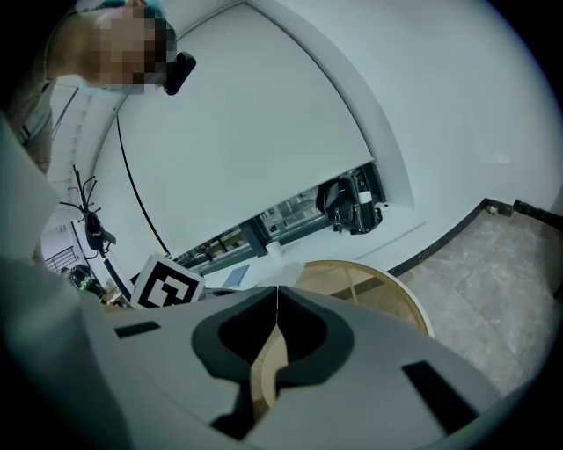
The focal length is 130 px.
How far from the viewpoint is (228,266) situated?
1048 millimetres

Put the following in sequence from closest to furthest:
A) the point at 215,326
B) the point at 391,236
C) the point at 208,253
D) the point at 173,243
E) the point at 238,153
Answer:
1. the point at 215,326
2. the point at 391,236
3. the point at 238,153
4. the point at 173,243
5. the point at 208,253

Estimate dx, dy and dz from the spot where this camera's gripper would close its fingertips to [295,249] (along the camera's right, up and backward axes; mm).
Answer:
(103, -106, -704)

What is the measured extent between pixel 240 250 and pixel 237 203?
54.5 centimetres

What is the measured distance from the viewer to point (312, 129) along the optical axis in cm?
61.2

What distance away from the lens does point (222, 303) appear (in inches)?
2.67

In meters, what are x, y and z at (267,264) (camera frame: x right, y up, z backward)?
(-0.073, -0.253, -0.805)

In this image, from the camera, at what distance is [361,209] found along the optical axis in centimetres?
55.8

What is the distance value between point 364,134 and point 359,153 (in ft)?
0.397

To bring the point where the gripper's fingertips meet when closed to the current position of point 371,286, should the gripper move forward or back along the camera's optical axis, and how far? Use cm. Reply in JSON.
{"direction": "forward", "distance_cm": 19.2}

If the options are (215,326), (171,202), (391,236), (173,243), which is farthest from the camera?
(173,243)

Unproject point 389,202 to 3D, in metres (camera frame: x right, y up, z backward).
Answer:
(0.671, 0.128, -0.677)

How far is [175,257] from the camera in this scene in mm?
983

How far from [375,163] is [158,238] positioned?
1748 millimetres

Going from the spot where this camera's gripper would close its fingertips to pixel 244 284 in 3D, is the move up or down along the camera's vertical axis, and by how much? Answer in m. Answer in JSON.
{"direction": "down", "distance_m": 0.296}

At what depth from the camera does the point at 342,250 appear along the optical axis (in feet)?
1.933

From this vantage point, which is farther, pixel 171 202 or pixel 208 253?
pixel 208 253

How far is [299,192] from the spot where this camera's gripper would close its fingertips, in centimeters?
66.2

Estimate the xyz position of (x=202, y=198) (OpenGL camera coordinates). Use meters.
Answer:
(-0.498, 0.164, -0.788)

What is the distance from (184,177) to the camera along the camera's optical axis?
0.761 m

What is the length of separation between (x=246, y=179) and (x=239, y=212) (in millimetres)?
200

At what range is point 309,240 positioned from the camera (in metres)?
0.823

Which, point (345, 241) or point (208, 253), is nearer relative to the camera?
point (345, 241)

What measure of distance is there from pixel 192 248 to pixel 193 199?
0.387m

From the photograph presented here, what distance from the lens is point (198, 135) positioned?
66.9cm

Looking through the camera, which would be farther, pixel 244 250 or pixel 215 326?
pixel 244 250

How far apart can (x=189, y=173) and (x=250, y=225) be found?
0.537 metres
